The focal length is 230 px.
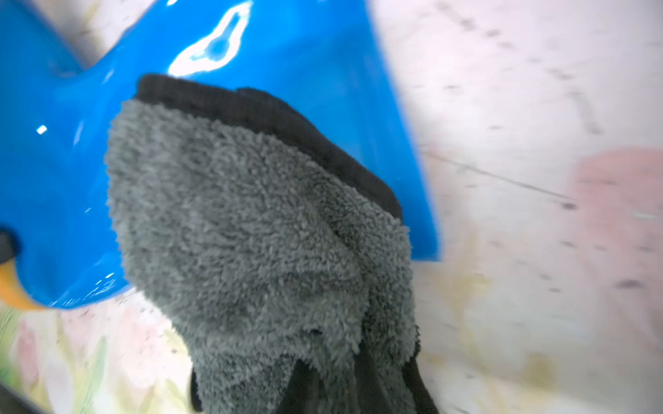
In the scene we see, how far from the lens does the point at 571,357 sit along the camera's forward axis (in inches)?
3.73

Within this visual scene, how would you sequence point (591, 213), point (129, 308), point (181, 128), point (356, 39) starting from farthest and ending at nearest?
point (129, 308), point (356, 39), point (591, 213), point (181, 128)

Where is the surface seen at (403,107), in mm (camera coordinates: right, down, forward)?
(37, -43, 113)

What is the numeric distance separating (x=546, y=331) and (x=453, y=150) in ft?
0.27

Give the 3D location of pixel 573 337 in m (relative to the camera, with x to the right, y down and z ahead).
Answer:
(0.100, 0.051, 0.094)

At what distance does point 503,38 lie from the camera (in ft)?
0.32

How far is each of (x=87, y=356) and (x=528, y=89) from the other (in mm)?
376

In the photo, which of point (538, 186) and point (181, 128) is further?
point (538, 186)

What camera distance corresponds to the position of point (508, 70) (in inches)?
3.87

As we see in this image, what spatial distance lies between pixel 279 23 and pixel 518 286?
16.8 centimetres

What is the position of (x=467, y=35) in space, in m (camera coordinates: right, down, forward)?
(0.062, -0.070, 0.103)

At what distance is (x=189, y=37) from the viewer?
0.15 metres

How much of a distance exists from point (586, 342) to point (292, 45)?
18.4 cm

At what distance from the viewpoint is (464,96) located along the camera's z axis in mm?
104

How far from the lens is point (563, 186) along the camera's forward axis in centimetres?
9.4

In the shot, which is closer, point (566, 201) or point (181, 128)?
point (181, 128)

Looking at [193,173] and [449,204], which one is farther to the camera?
[449,204]

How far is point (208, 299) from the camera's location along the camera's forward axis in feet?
0.23

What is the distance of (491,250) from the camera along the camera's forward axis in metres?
0.10

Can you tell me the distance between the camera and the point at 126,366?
7.74 inches

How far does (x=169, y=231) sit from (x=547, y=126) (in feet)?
0.46

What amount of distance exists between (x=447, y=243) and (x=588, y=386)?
2.85 inches

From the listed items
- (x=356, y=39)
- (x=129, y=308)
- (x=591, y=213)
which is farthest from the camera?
(x=129, y=308)
